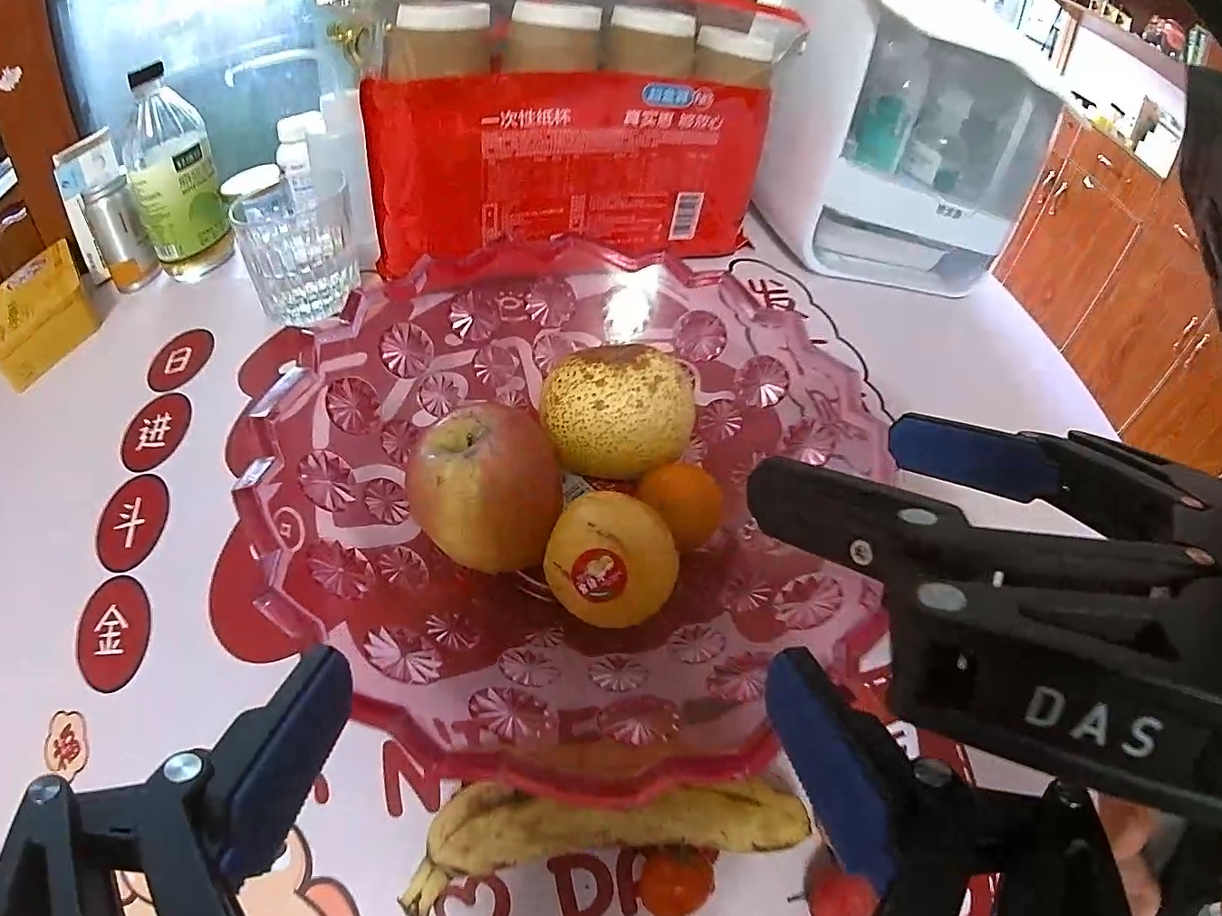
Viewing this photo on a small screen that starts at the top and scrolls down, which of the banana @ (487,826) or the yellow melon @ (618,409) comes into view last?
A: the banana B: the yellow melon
A
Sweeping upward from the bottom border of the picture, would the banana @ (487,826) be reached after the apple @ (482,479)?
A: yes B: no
B
